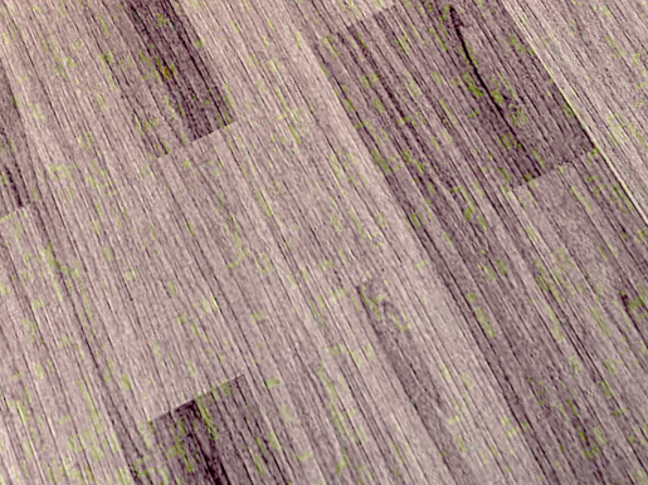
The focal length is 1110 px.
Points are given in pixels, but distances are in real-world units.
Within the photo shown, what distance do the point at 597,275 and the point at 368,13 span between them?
43cm

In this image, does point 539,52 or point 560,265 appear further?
point 539,52

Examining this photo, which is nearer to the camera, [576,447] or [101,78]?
[576,447]

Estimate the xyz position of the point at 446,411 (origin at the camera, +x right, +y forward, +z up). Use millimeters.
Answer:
(132, 1240, -181)

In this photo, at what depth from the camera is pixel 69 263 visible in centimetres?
134

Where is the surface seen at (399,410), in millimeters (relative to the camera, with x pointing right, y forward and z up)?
(82, 1245, -181)

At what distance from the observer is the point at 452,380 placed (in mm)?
1249

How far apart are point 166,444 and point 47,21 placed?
574 millimetres

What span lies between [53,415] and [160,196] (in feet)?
0.91

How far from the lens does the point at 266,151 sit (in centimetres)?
135

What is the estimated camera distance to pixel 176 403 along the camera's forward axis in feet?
4.18

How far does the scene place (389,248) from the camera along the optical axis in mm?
1302

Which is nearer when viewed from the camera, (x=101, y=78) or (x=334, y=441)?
(x=334, y=441)

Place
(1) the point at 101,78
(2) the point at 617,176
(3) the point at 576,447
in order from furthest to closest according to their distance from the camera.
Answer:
(1) the point at 101,78 > (2) the point at 617,176 > (3) the point at 576,447

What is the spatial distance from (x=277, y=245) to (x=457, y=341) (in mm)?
235

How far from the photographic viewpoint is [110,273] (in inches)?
52.3

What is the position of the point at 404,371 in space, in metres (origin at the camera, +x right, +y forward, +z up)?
(0.09, 1.26, -0.14)

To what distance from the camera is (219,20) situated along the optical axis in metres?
1.42

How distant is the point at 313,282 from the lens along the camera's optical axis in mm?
1299

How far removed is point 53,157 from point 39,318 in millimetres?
203

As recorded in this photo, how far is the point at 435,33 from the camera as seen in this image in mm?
1379

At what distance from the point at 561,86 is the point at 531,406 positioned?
0.39 metres

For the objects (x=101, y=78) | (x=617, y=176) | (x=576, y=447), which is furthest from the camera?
(x=101, y=78)
